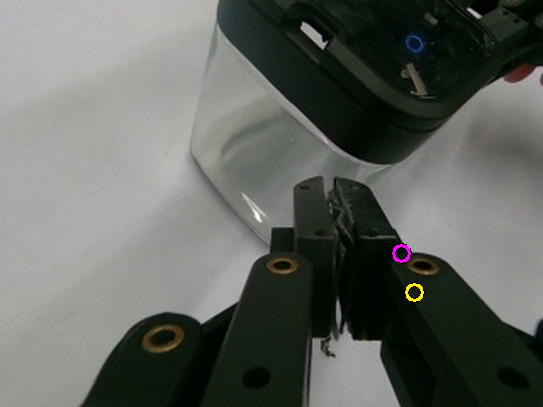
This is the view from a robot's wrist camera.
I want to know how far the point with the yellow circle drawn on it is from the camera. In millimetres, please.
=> 63 millimetres.
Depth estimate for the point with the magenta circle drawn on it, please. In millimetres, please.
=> 77 millimetres.
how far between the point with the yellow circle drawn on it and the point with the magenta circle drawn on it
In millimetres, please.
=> 15 millimetres.
